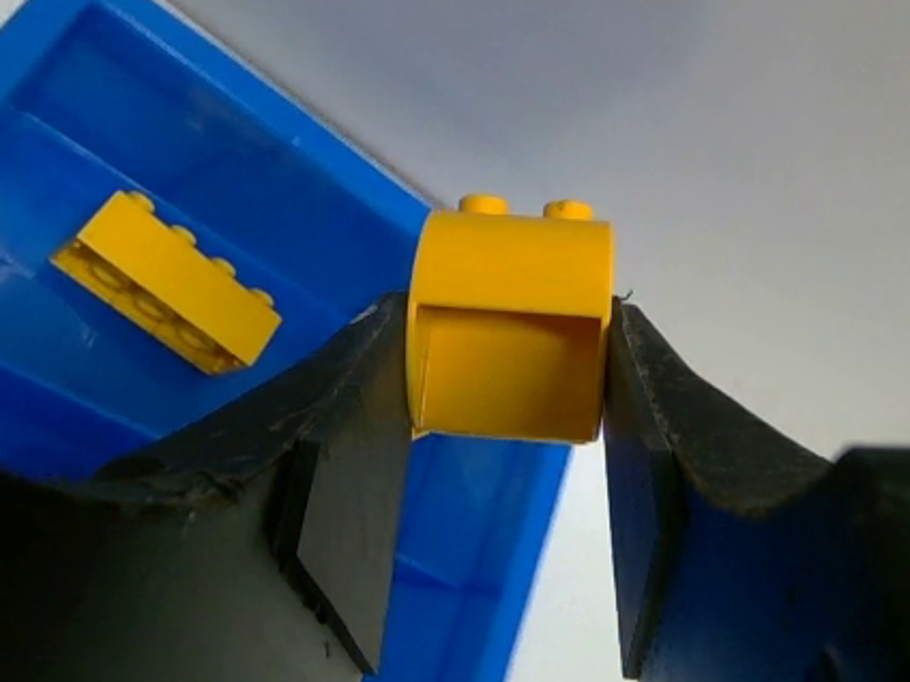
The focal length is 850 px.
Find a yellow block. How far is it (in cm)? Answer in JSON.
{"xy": [142, 264], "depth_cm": 24.8}
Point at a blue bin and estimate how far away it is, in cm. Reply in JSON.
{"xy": [95, 97], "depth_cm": 24.5}
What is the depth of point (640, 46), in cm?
26.0
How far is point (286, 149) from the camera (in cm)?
23.9
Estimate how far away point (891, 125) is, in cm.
25.3
